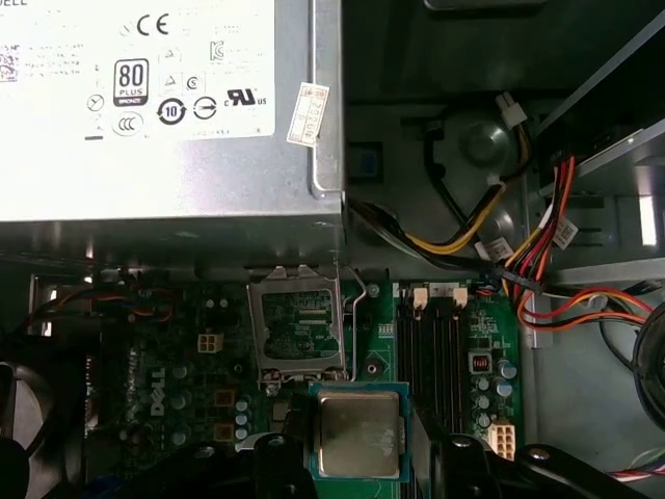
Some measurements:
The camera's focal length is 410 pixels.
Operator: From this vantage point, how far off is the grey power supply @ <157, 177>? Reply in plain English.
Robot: In camera coordinates, the grey power supply @ <157, 177> has a depth of 9.6 cm.
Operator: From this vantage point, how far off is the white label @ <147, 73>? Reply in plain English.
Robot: In camera coordinates, the white label @ <147, 73> has a depth of 9.9 cm.
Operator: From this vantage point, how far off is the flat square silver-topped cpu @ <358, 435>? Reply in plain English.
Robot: In camera coordinates, the flat square silver-topped cpu @ <358, 435> has a depth of 15.0 cm.
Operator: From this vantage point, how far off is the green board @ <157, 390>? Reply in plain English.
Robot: In camera coordinates, the green board @ <157, 390> has a depth of 23.1 cm.
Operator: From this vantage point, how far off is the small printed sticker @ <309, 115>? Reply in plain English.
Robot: In camera coordinates, the small printed sticker @ <309, 115> has a depth of 9.6 cm.
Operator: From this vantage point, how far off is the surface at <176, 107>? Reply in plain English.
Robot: In camera coordinates, the surface at <176, 107> has a depth of 9.8 cm.
